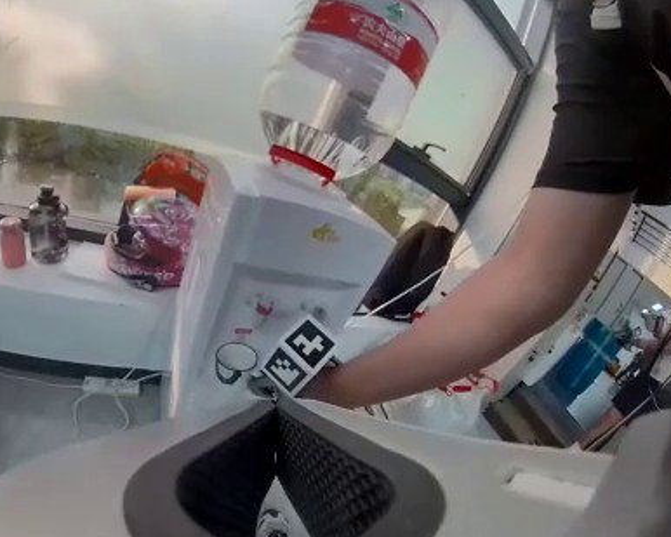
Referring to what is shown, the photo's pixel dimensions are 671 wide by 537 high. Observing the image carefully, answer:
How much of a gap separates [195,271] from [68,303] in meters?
0.450

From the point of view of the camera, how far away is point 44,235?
0.462m

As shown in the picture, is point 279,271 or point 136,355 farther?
point 136,355

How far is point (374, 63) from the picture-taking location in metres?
0.314

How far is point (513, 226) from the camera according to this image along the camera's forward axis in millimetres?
1240

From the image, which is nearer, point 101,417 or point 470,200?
point 101,417

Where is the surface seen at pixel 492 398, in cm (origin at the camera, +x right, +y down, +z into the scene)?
(104.7, 82.8, 155.4)

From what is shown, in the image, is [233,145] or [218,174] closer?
[218,174]

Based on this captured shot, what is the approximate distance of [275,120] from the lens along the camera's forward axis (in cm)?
36.5

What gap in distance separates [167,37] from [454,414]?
154.2cm

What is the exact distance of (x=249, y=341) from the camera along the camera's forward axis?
1.570 ft

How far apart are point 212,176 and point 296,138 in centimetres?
19.0

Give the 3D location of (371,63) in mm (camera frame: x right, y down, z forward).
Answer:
(61, -280, 313)

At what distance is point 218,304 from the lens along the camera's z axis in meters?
0.367

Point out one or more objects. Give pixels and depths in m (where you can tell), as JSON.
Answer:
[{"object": "dispenser", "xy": [305, 254], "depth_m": 0.387}, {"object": "desk", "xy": [16, 299]}, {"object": "cup", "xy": [235, 362], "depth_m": 0.446}]

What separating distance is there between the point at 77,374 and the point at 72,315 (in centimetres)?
28.2

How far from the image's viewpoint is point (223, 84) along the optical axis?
2.218ft

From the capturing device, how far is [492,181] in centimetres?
134.4
